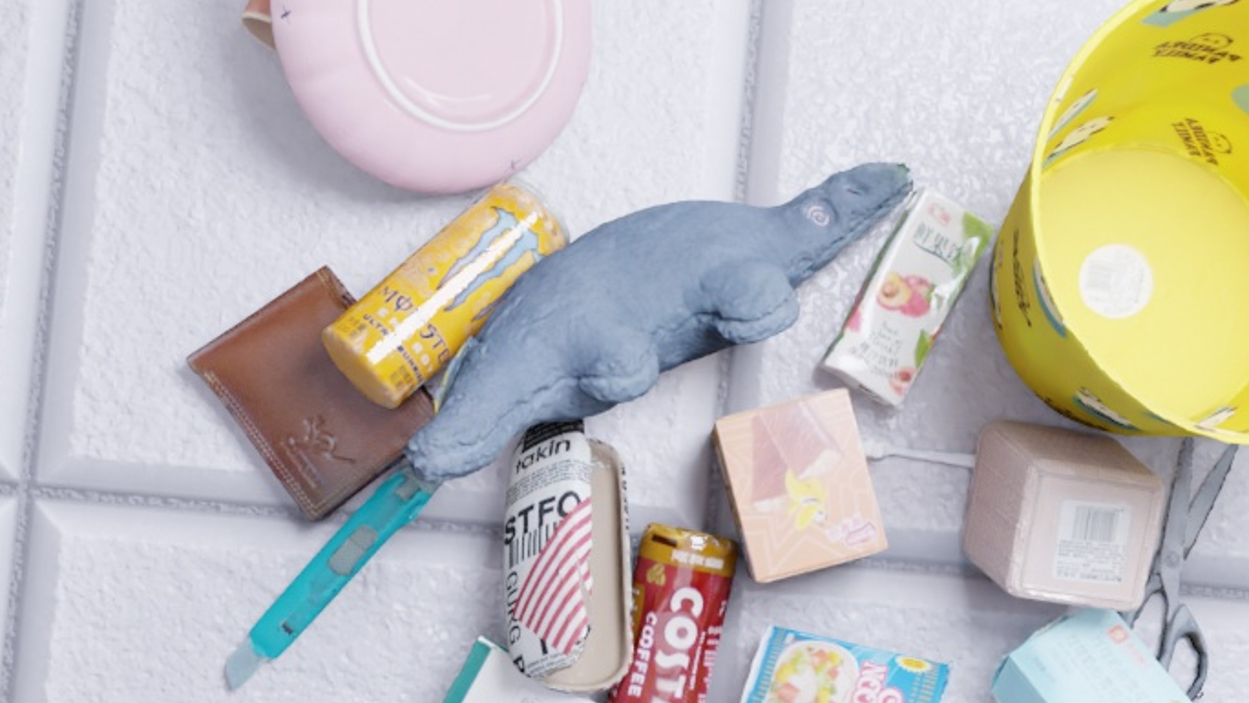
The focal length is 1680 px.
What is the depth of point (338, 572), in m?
0.977
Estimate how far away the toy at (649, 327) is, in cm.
93.8
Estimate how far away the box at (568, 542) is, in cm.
95.4
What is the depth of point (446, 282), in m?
0.923
